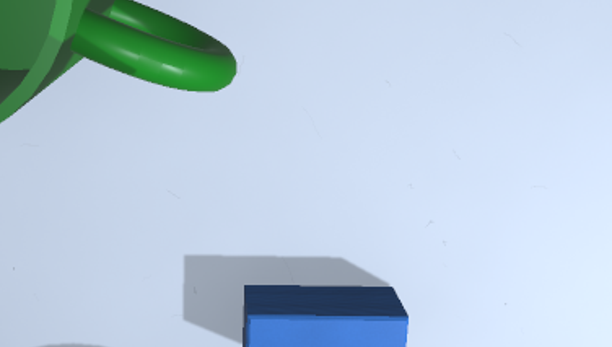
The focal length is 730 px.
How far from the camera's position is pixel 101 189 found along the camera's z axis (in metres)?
0.238

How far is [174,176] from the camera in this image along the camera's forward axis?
0.240 m

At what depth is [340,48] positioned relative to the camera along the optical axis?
23.4cm

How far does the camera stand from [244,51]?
0.231m

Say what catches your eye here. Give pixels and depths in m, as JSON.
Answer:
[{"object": "block", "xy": [323, 333], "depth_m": 0.237}]

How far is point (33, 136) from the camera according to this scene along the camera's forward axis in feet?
0.755

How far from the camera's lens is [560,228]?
26.3 cm

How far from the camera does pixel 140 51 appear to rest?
0.483ft
